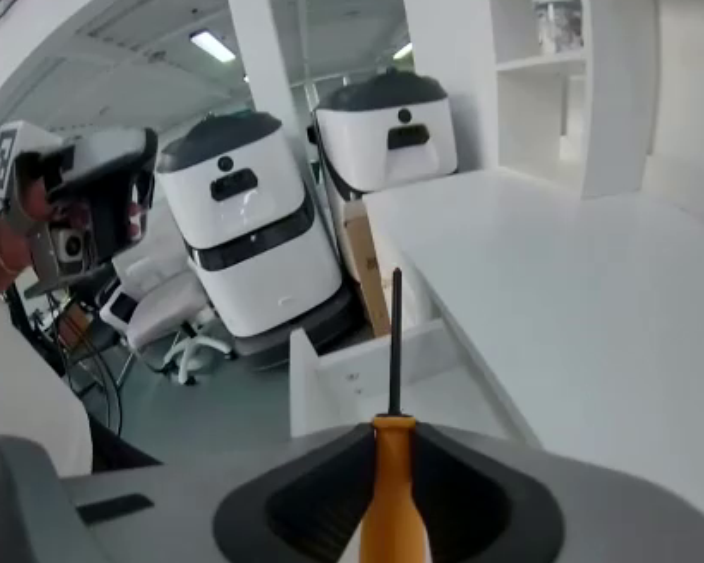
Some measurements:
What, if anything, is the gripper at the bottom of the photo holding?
The gripper is holding a screwdriver with an orange handle.
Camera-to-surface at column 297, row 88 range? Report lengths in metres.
5.19 m.
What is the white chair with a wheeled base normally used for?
Sitting on
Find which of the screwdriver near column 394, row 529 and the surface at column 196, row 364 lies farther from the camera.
The surface at column 196, row 364.
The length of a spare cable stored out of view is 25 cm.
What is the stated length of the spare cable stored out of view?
25 cm
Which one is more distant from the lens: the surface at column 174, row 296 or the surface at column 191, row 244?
The surface at column 174, row 296.
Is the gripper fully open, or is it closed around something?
The gripper is closed around an object.
